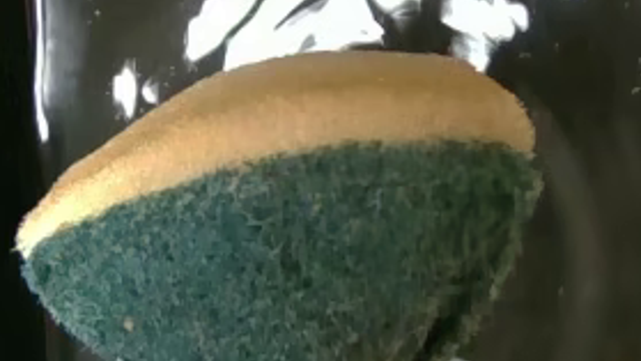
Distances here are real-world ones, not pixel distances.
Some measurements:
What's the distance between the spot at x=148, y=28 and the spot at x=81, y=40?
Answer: 1.6cm
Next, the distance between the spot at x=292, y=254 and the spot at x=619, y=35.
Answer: 11.1cm
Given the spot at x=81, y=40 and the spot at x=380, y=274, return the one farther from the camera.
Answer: The spot at x=81, y=40
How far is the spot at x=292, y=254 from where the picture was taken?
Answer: 6.8cm
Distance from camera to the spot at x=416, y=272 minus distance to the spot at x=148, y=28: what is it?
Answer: -9.5cm
